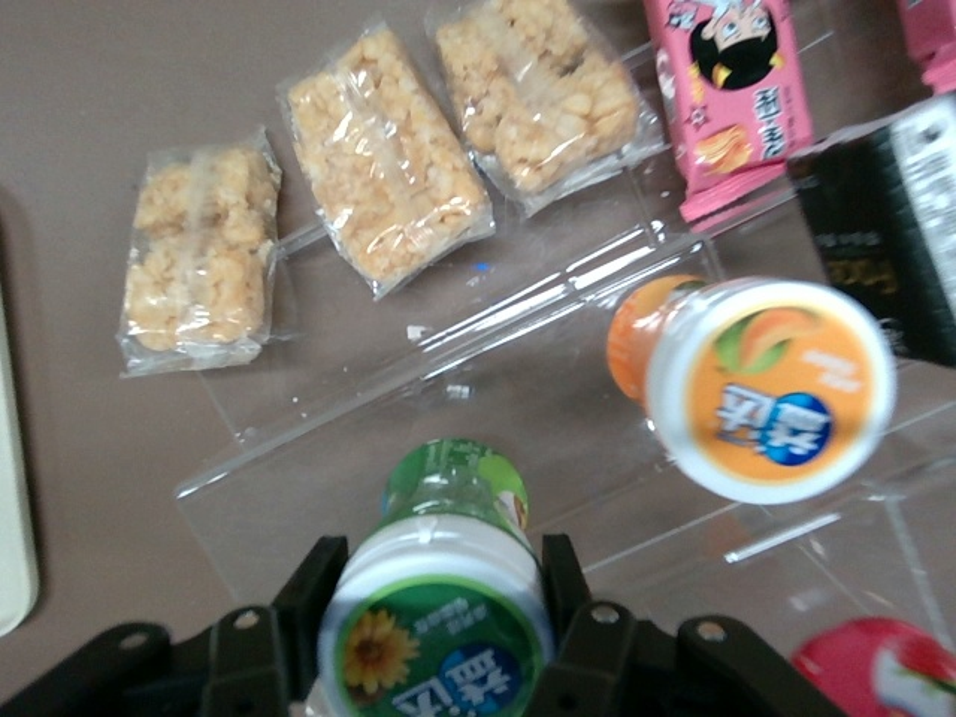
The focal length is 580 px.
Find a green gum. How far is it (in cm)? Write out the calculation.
Location: (439, 613)
Endpoints: (341, 578), (541, 578)
Apparent size = 541 - 341 = 200 px
Real size ≈ 4.4 cm
Distance = focal length · real size / apparent size = 580 · 4.4 / 200 = 12.8 cm
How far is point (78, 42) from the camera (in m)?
0.291
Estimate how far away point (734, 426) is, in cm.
13.6
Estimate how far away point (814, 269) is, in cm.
22.2
